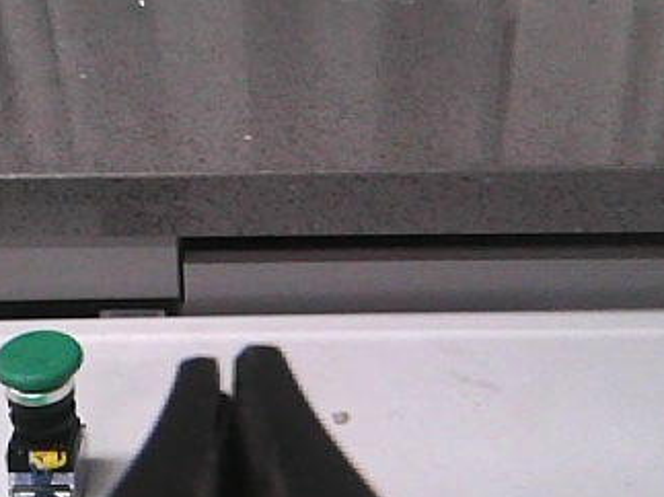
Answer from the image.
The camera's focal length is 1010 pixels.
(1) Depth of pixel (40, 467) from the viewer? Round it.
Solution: 17in, roughly.
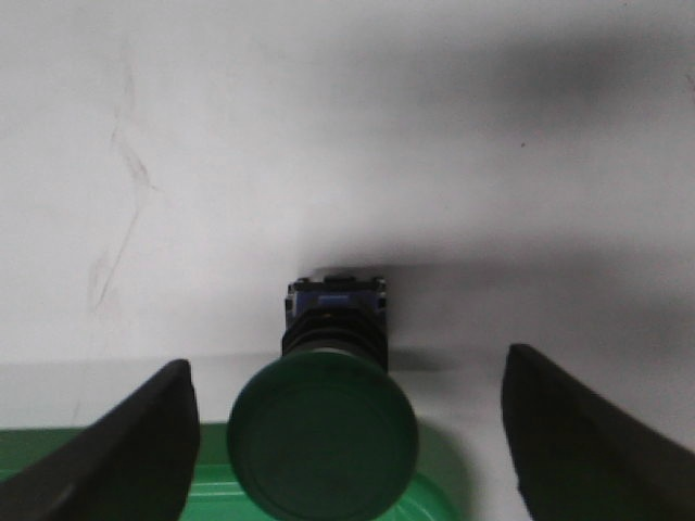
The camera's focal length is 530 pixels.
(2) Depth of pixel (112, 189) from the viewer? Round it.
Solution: 7in, roughly.
